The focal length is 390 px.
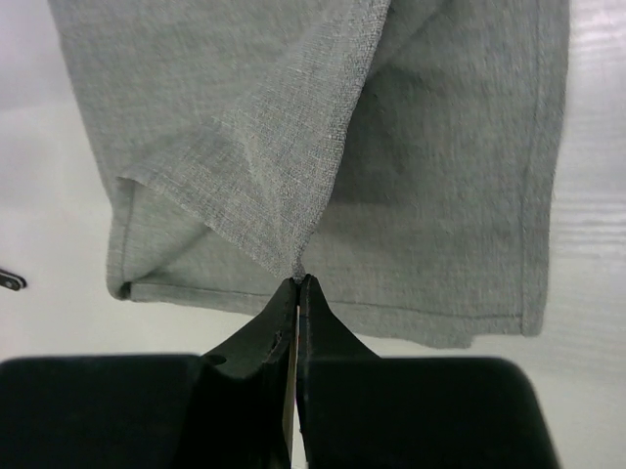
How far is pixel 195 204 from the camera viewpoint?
0.179m

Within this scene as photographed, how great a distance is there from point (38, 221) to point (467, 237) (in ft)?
1.027

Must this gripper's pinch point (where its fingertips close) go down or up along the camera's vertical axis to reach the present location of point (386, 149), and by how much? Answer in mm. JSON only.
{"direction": "up", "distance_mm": 59}

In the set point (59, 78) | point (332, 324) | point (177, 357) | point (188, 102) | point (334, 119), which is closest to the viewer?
point (177, 357)

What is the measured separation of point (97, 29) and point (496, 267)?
0.248 meters

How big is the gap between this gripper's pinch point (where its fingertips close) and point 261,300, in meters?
0.091

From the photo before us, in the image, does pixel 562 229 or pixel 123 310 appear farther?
pixel 123 310

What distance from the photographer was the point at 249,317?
248 mm

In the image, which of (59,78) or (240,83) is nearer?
(240,83)

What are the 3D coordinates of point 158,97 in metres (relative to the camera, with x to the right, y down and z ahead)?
(-0.087, -0.078, 0.215)

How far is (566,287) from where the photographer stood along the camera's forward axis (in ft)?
0.556

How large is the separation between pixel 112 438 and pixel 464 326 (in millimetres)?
188

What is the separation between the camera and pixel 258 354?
78mm

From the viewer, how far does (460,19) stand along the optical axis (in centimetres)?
14.9

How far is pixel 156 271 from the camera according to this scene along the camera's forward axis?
254 mm

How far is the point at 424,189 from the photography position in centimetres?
17.7

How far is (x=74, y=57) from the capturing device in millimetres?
231

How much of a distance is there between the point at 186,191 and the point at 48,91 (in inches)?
6.09

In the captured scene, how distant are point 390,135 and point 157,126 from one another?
0.134 meters

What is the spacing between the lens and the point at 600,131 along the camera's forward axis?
0.147 metres

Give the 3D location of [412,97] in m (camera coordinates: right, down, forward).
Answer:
(0.042, -0.060, 0.165)

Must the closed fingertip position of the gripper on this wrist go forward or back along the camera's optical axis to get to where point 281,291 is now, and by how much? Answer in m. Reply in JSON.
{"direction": "back", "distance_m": 0.022}

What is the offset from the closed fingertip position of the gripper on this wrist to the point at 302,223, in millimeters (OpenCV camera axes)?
(1, -24, -4)

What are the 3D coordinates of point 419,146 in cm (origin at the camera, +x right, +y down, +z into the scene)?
(4.6, -4.0, 17.1)

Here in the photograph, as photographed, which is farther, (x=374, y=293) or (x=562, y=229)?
(x=374, y=293)

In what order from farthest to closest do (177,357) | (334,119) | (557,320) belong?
(557,320) > (334,119) > (177,357)

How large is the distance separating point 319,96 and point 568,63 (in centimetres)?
9.5
